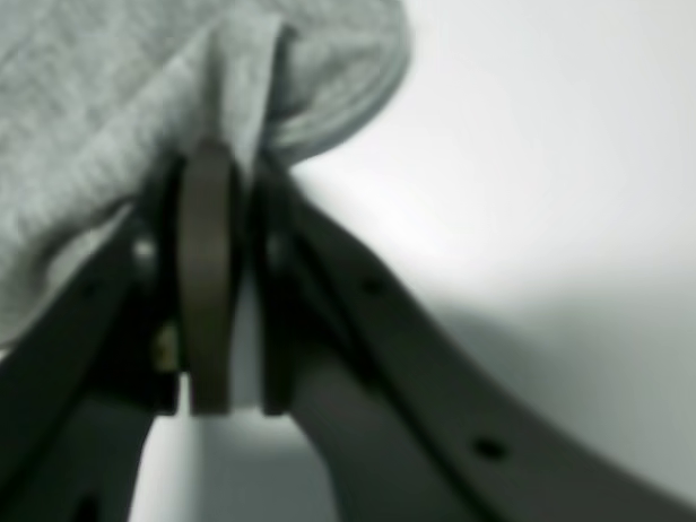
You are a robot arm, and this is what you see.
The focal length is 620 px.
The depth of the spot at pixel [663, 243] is 4.0 inches.
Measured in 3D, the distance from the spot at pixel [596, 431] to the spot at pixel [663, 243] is 1.2 inches.
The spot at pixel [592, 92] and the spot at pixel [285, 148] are 1.9 inches apart.
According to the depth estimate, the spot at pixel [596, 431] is 4.1 inches from the camera.
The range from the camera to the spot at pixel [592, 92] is 4.1 inches.
